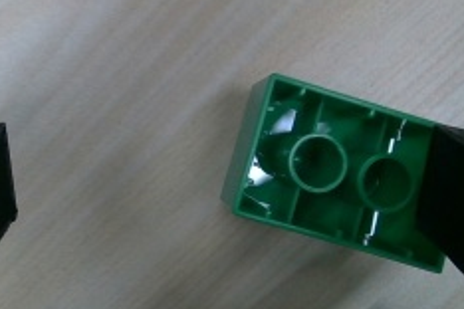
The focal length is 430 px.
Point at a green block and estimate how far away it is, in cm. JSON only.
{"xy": [330, 157], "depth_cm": 9.8}
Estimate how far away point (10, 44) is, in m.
0.125
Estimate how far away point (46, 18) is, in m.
0.124
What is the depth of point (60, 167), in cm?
12.1
